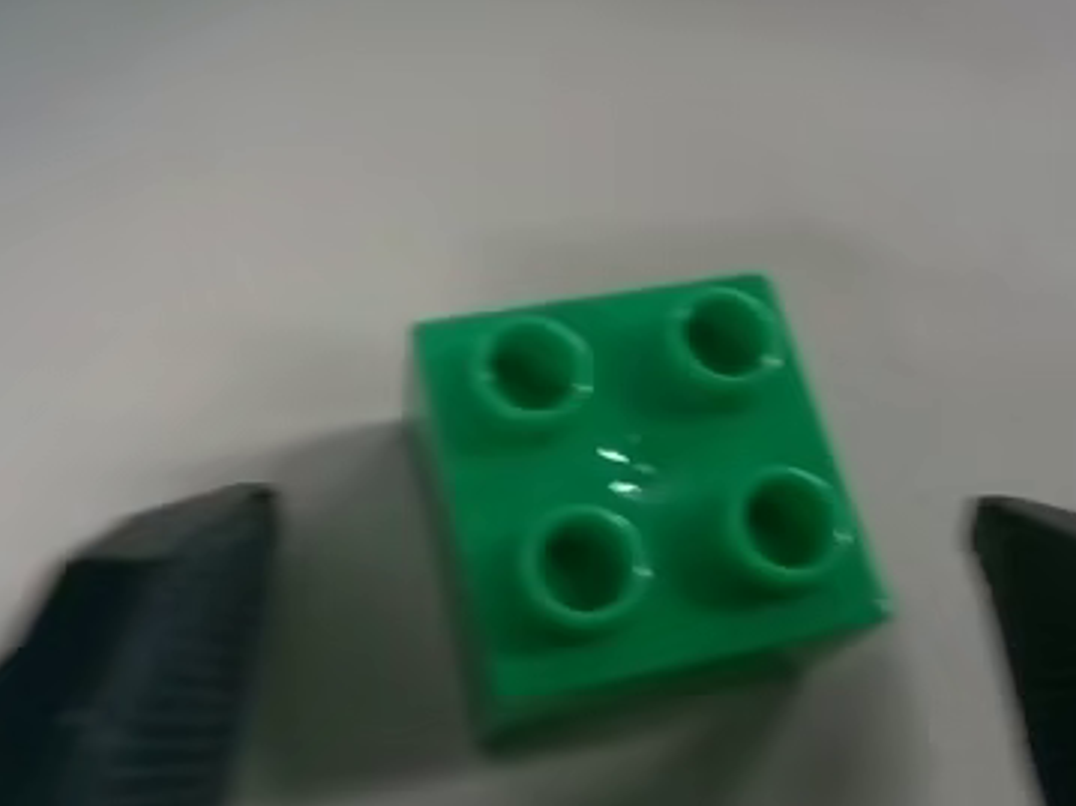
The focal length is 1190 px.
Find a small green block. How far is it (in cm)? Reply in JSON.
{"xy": [642, 492], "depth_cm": 9.4}
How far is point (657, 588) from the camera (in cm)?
9.1
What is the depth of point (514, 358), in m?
0.097
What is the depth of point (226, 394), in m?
0.109
